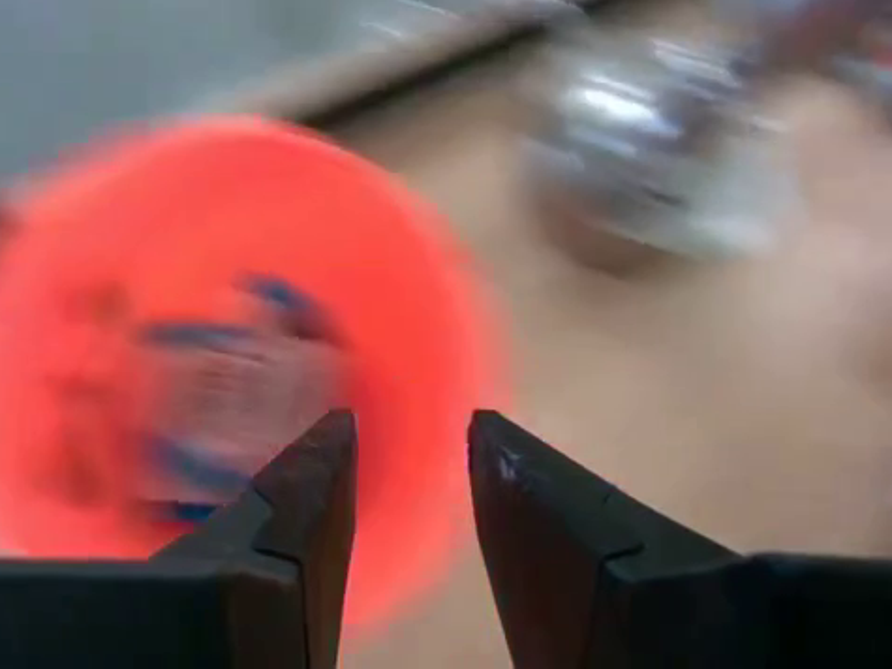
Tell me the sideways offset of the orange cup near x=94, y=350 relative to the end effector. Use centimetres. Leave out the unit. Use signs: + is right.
-11.2
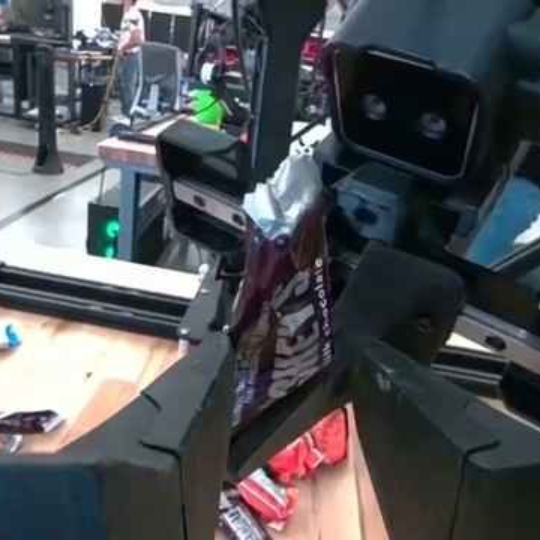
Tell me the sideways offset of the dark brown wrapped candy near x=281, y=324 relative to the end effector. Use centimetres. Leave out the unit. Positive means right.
-0.4
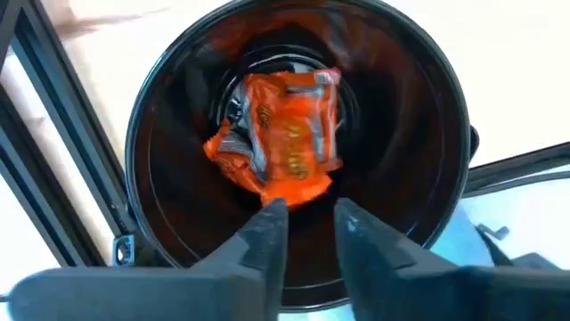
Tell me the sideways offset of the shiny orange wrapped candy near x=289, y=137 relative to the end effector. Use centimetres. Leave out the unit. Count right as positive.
-0.9
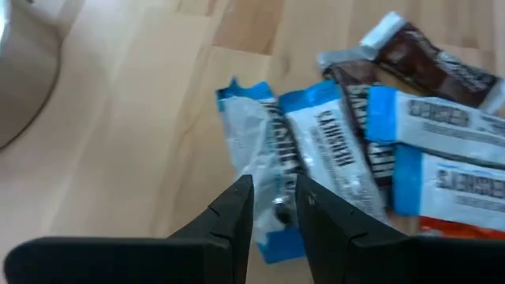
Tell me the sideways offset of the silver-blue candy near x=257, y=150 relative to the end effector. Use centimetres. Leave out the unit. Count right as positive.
-0.9
